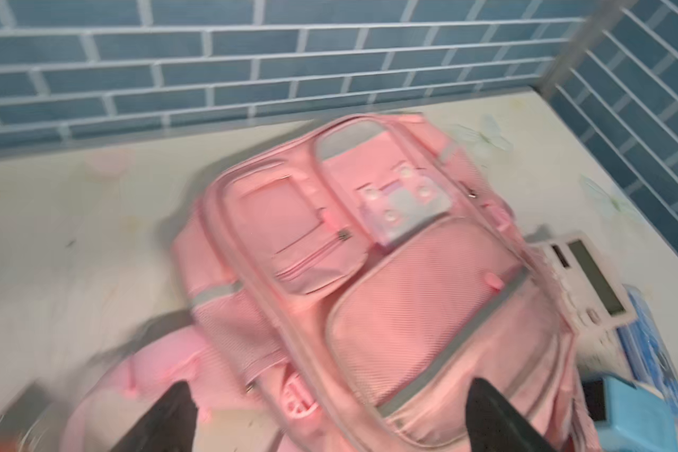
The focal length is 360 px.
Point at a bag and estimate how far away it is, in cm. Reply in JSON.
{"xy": [369, 287], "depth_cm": 35.9}
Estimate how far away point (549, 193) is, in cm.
59.5
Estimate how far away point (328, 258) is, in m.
0.371
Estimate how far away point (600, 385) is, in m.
0.379
